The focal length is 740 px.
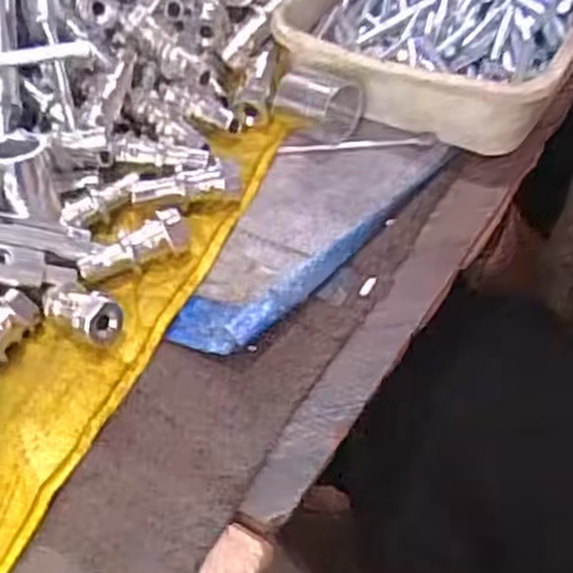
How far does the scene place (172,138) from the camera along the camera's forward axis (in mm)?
393

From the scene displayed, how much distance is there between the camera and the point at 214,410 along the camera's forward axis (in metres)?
0.30

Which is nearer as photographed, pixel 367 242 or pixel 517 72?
pixel 367 242

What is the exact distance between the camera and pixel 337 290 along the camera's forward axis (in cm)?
33.8

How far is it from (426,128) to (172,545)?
241 mm

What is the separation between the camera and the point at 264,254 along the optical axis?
0.35m

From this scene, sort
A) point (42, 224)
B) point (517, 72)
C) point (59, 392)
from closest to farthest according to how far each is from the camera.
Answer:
point (59, 392) → point (42, 224) → point (517, 72)

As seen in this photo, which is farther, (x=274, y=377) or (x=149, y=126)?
(x=149, y=126)

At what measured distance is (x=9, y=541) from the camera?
264 mm

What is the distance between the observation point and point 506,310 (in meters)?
0.48

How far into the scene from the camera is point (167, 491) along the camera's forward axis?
0.915 ft

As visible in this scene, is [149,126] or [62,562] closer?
[62,562]

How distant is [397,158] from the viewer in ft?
1.29

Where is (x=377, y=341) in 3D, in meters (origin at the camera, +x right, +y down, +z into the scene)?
(0.037, 0.025, 0.328)

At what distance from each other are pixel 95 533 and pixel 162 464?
0.126 ft

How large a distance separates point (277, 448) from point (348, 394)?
39mm

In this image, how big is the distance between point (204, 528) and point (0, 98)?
0.24 metres

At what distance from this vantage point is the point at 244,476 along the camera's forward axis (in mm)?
283

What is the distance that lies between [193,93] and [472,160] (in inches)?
5.65

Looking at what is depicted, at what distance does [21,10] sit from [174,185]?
0.13 meters

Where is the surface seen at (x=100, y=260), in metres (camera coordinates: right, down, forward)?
(-0.086, -0.011, 0.338)

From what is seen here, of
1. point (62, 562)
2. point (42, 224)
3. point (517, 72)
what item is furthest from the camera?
point (517, 72)

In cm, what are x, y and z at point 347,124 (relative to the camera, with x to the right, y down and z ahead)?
(2.7, -7.7, 39.7)
